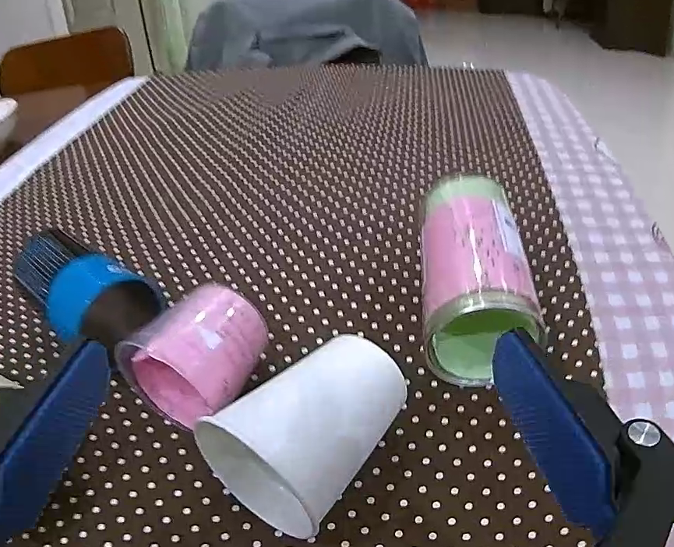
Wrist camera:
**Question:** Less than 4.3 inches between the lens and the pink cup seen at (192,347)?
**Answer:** No.

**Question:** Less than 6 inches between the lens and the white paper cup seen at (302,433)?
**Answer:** No.

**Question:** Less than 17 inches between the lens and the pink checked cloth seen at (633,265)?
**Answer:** Yes.

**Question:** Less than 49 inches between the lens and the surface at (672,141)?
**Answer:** No.

